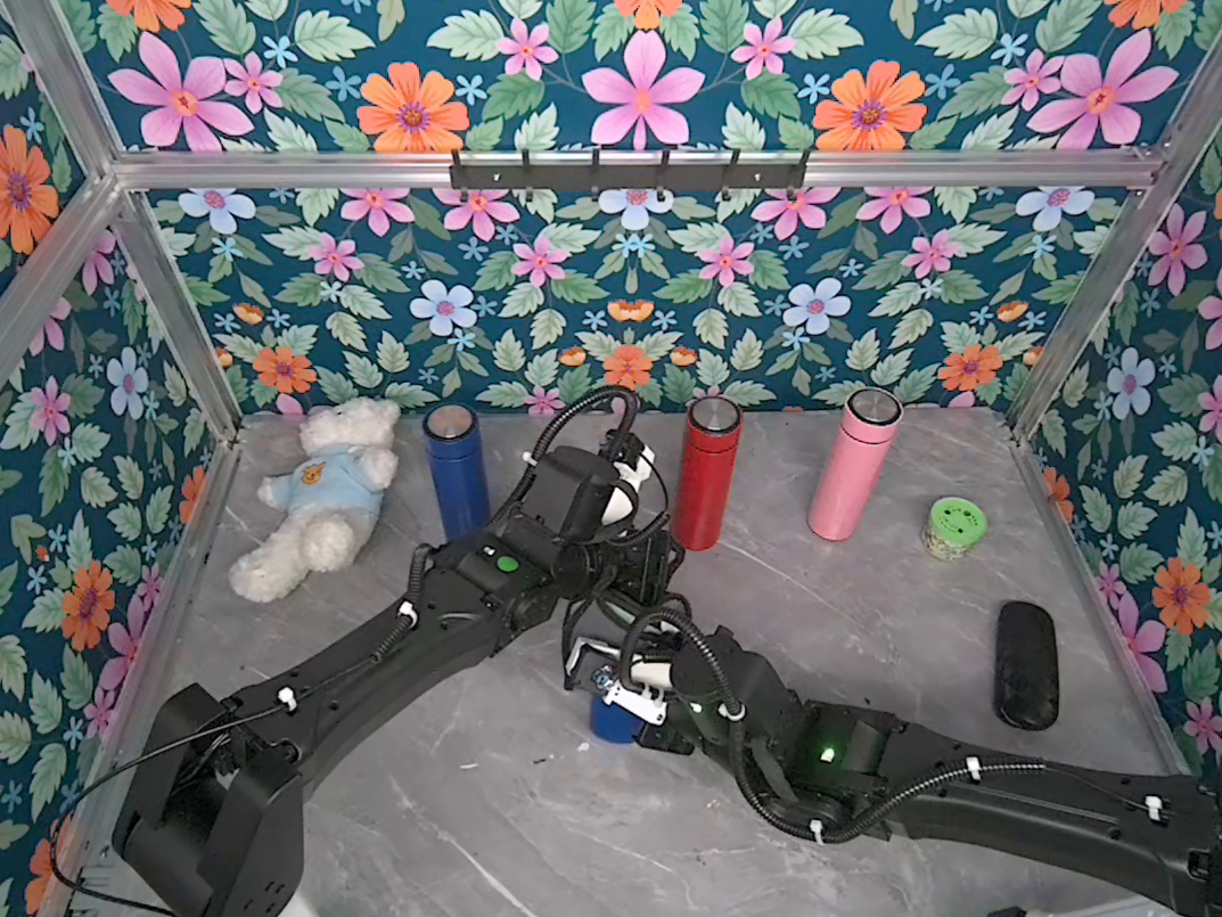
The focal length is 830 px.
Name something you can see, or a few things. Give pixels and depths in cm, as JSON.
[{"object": "pink thermos", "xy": [871, 416], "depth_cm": 93.3}, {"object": "green round lid container", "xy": [954, 524], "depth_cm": 104.5}, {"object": "black hook rail", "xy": [525, 177], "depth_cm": 93.6}]
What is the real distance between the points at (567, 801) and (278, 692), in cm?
48.4
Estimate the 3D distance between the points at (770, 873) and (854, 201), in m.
0.764
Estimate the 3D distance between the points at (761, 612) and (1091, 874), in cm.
58.5
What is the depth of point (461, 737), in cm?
92.7
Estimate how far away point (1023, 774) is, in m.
0.506
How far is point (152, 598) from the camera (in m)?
1.086
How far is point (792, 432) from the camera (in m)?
1.222
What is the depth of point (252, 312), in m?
1.124
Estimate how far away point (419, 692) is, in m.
0.543
